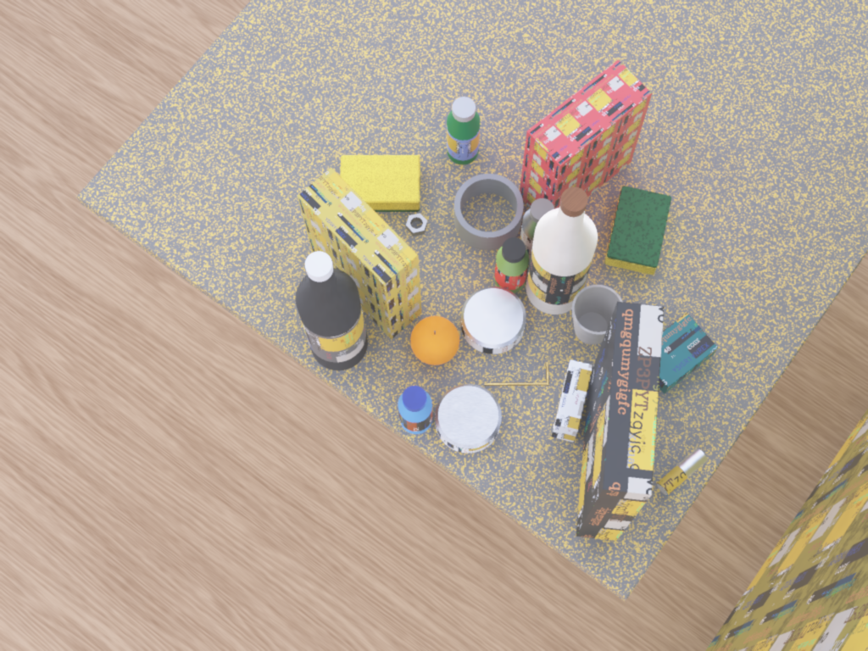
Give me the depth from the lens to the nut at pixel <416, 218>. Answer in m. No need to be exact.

around 1.8 m

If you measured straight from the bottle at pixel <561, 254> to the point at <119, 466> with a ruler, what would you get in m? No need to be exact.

around 1.2 m

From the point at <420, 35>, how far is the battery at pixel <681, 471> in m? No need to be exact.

around 0.7 m

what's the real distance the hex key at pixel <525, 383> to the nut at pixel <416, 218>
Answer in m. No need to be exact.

around 0.3 m

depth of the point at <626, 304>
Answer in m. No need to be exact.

around 1.5 m

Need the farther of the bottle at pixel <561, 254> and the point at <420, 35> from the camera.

the point at <420, 35>

